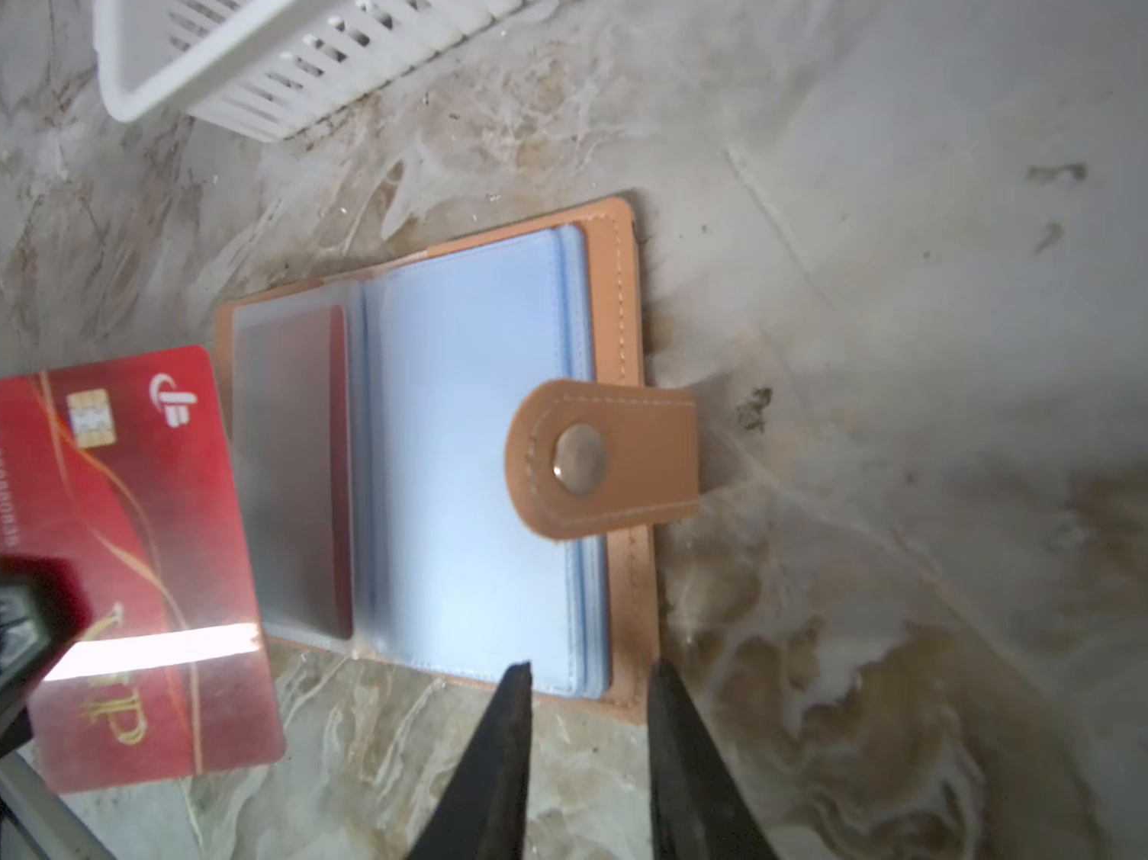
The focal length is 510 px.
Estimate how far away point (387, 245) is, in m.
0.150
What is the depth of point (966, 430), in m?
0.086
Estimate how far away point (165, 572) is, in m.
0.111
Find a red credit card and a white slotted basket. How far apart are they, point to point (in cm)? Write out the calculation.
Red credit card: at (99, 442), depth ~ 10.9 cm
White slotted basket: at (252, 35), depth ~ 11.4 cm
Difference in the image plane ~ 8.9 cm
Depth difference = 11.4 - 10.9 = 0.5 cm
Total distance = sqrt(difference in the image plane**2 + depth difference**2) = sqrt(8.9**2 + 0.5**2) = 8.9 cm
